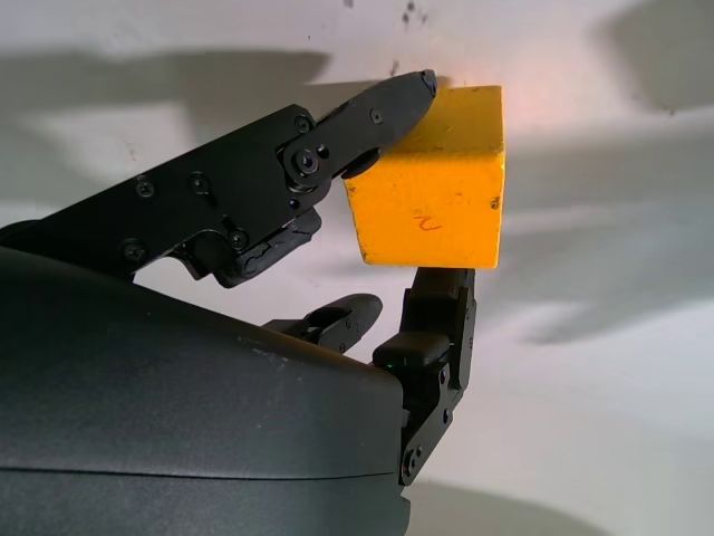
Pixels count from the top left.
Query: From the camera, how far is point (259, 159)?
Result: 8.6 centimetres
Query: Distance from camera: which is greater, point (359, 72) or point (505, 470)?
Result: point (505, 470)
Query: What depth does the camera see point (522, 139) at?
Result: 18.5 centimetres
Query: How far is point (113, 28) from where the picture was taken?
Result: 16.6 centimetres
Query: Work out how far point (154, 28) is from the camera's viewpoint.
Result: 16.3 centimetres
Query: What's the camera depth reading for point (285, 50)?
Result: 16.4 centimetres
